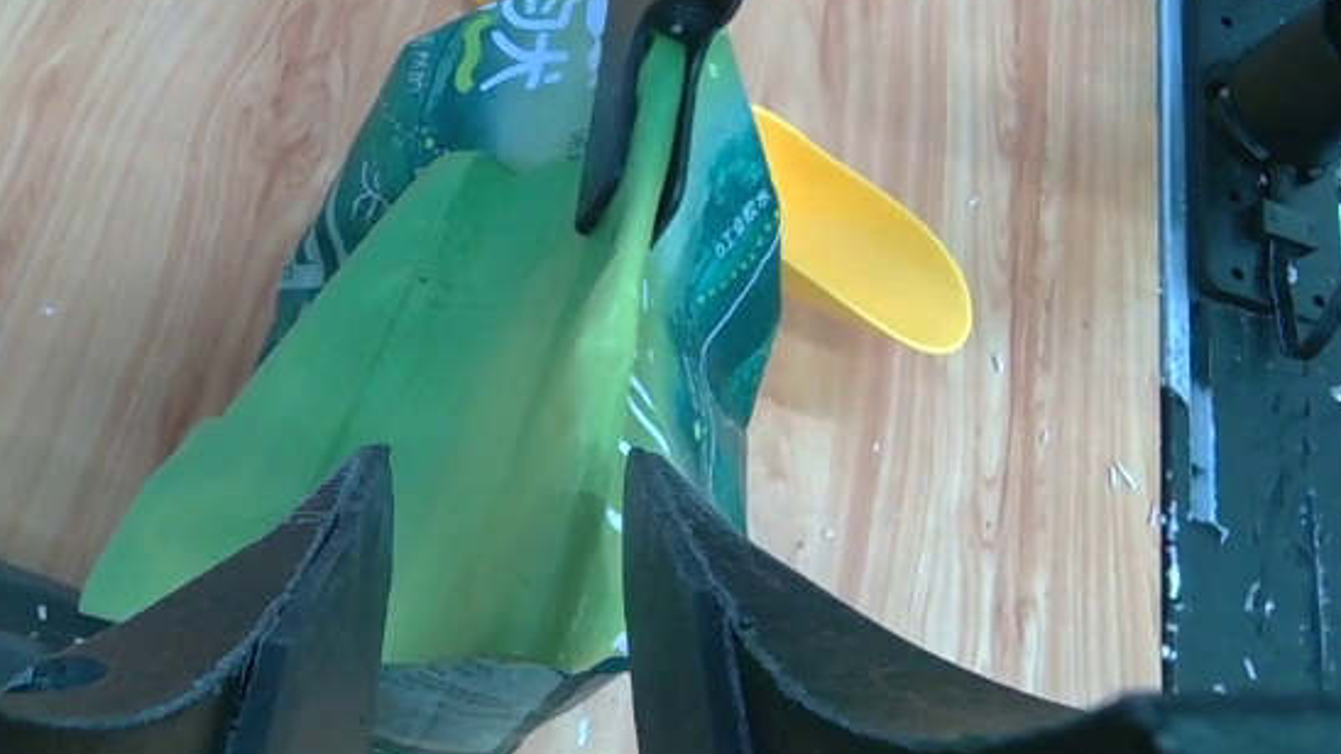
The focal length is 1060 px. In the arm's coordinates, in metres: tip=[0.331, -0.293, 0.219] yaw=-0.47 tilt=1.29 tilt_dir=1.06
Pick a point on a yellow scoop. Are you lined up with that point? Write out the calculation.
Yellow scoop: pixel (867, 258)
Where the gripper would land, going straight down: (485, 508)
Error right in the image ~ 0.153 m
Error up in the image ~ 0.132 m
Image right, in the arm's axes = (cos(yaw), sin(yaw)) = (cos(-0.47), sin(-0.47)) = (0.892, -0.453)
Image up, in the arm's axes = (-sin(yaw), cos(yaw)) = (0.453, 0.892)
Move = error right * image right + error up * image up = 0.153 * (0.892, -0.453) + 0.132 * (0.453, 0.892) = (0.196, 0.048) m
Target = tip + move = (0.331, -0.293) + (0.196, 0.048) = (0.527, -0.245) m
Length of the move = sqrt(0.196**2 + 0.048**2) = 0.202 m
Lined up (within 0.02 m)? 0.202 >= 0.02, so no
